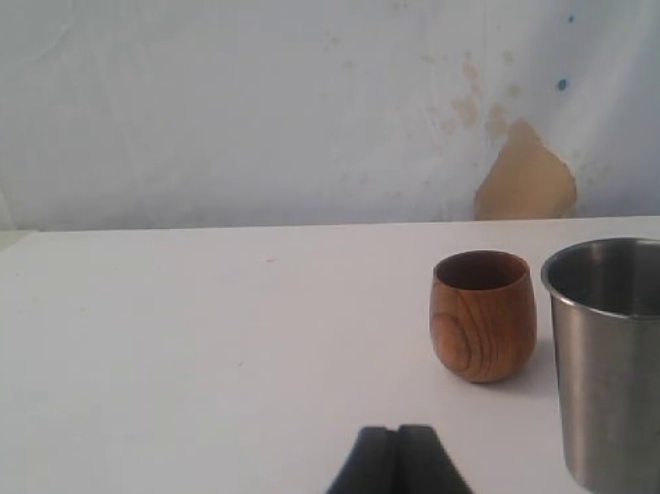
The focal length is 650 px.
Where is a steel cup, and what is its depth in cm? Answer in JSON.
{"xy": [634, 366], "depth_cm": 29.0}
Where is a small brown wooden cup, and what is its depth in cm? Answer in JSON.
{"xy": [483, 315], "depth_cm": 40.2}
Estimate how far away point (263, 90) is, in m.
0.711
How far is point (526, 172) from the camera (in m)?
0.726
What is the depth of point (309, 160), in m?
0.747
